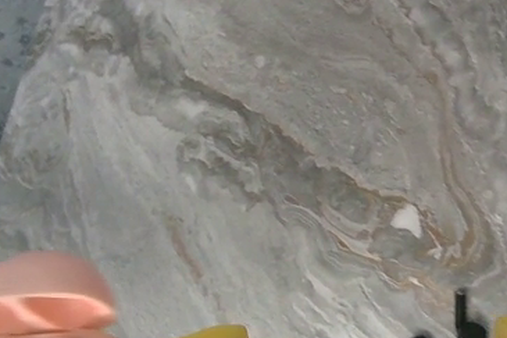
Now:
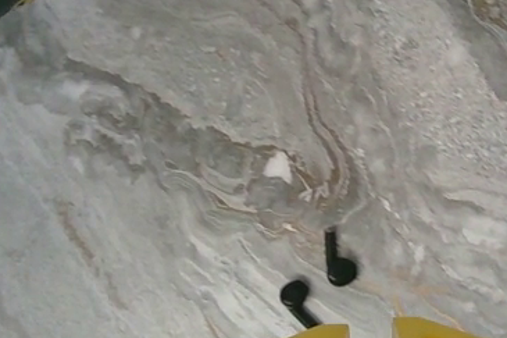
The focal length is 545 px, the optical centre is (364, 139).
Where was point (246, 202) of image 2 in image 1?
[370, 249]
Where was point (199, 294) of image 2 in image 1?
[313, 331]
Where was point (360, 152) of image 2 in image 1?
[498, 219]
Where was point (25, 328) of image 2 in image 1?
[126, 333]
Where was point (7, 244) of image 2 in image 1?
[112, 248]
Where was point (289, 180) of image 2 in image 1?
[418, 234]
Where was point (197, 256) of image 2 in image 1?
[314, 294]
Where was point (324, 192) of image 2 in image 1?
[455, 253]
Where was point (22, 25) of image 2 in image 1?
[139, 36]
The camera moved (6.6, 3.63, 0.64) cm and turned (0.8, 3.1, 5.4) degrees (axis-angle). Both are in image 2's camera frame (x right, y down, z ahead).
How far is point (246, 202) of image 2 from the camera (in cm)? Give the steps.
Match in image 1: (370, 249)
Lens distortion: small
Without the rotation = (370, 249) rotated by (-0.8, -3.1, -5.4) degrees = (351, 257)
Disparity in x = 351 - 246 = 105 px
Pixels from centre = 351 - 364 = -13 px
Depth = (focal length × move right - pixels from centre × move ahead) / disparity = (545 × 6.6 - (-13) × 0.64) / 105 = (3597 - (-8.32)) / 105 = 3605.32 / 105 = 34.3 cm
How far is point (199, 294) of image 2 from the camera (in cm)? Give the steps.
Match in image 1: (313, 331)
Lens distortion: small
Without the rotation = (313, 331) rotated by (-0.8, -3.1, -5.4) degrees = (302, 346)
Disparity in x = 302 - 199 = 103 px
Pixels from centre = 302 - 364 = -62 px
Depth = (focal length × move right - pixels from centre × move ahead) / disparity = (545 × 6.6 - (-62) × 0.64) / 103 = (3597 - (-39.68)) / 103 = 3636.68 / 103 = 35.3 cm
